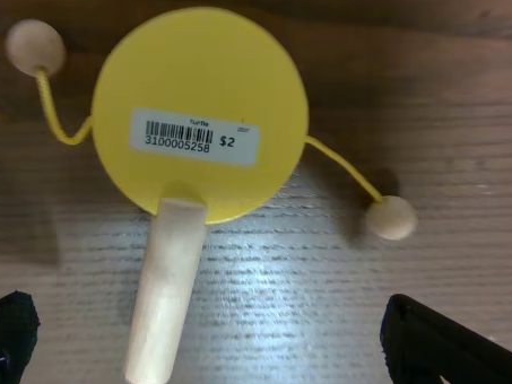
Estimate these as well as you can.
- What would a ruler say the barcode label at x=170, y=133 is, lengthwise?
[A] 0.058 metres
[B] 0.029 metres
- B
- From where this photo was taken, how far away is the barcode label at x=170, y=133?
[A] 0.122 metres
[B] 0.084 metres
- B
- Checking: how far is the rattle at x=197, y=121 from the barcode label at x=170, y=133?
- 0.007 metres
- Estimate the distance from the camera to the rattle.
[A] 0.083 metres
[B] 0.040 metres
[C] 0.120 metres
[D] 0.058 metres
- A
